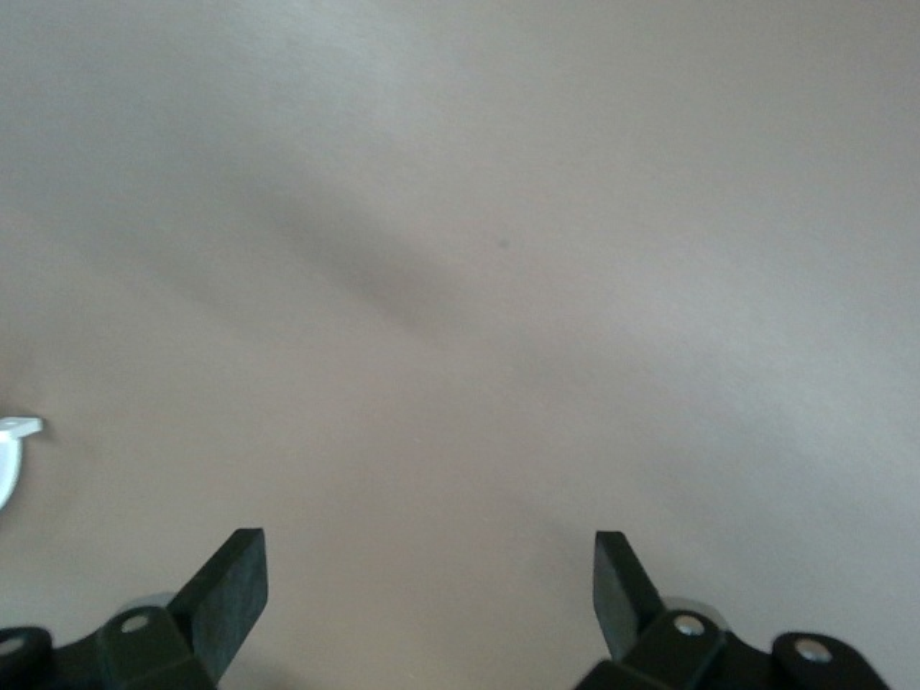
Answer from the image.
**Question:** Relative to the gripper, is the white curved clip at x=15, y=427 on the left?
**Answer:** yes

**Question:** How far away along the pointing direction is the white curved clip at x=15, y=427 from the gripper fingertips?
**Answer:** 16.5 centimeters

